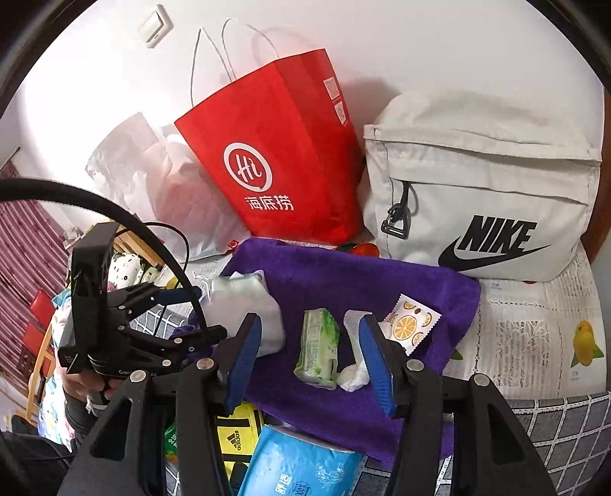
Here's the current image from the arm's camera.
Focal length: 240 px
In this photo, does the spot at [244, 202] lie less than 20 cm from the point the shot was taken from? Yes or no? no
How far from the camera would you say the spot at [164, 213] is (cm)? The estimated depth of the spot at [164, 213] from the camera is 35.3 cm.
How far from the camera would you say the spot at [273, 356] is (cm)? From the lens, the spot at [273, 356] is about 27.4 cm away.
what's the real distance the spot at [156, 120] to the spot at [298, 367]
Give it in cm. The spot at [156, 120] and the spot at [298, 367] are 62.4 cm apart.
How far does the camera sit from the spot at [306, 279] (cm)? Seen from the camera, the spot at [306, 279] lies at a depth of 33.4 cm.
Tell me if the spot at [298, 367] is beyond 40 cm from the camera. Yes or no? no
